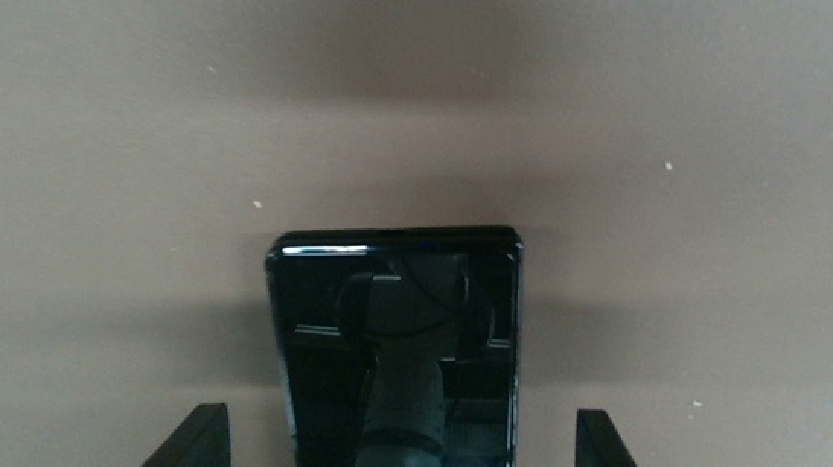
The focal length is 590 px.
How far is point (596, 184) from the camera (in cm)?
16.5
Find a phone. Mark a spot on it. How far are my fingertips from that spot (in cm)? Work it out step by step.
Where the fingertips would meet: pixel (408, 422), depth ≈ 16.4 cm
Phone: pixel (398, 320), depth ≈ 17.0 cm
Forward = object depth − fingertip depth = 17.0 − 16.4 = 0.6 cm
Right of the fingertips ≈ -0.3 cm
Down from the fingertips ≈ -2.7 cm
Straight-line distance = √(forward² + right² + down²) = √(0.6² + (-0.3)² + (-2.7)²) = 2.8 cm
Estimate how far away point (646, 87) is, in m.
0.155
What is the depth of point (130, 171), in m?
0.161
